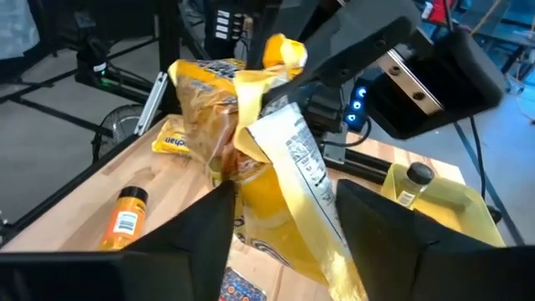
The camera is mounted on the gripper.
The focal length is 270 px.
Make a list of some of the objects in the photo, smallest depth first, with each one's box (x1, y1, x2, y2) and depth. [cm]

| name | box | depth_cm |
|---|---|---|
| orange bottle | [99, 186, 148, 251] | 38.0 |
| bottle with black cap | [396, 162, 435, 209] | 50.5 |
| yellow plastic bin | [381, 164, 505, 247] | 58.9 |

